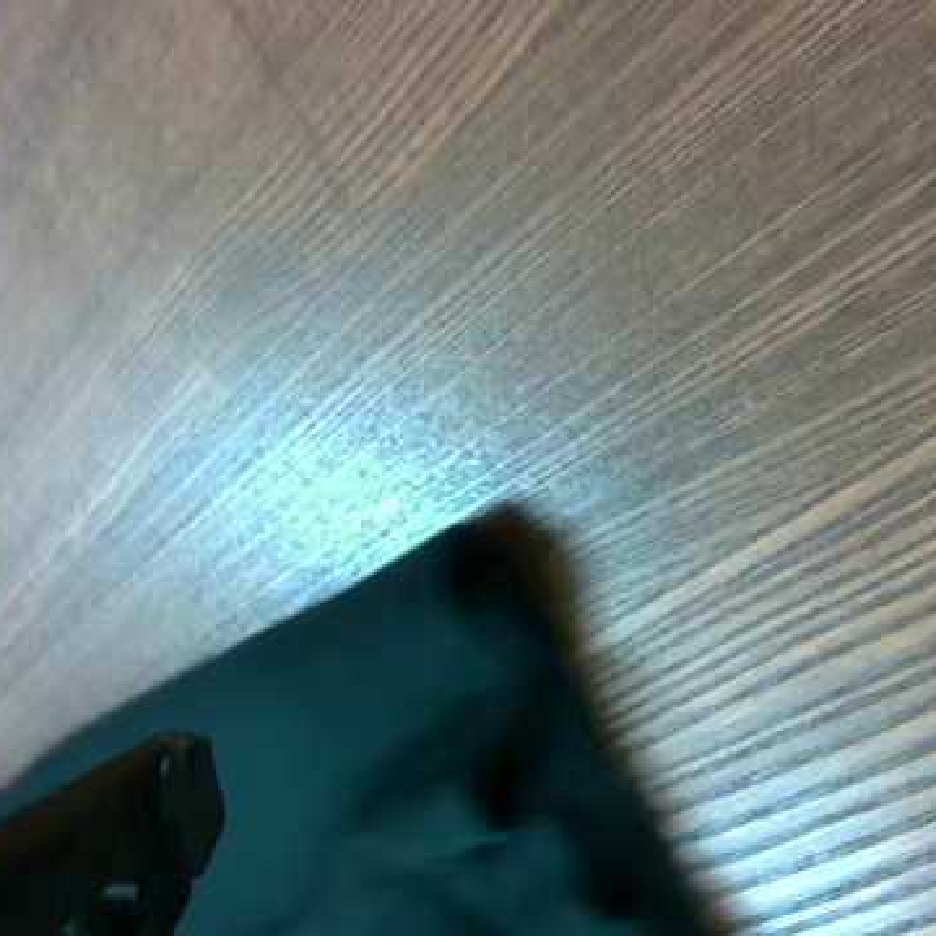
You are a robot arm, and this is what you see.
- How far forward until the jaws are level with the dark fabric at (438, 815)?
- Something like 109 millimeters.
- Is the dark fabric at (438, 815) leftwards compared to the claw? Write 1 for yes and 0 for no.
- 1
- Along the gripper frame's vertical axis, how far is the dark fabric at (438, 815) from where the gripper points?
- Go 124 millimeters down.
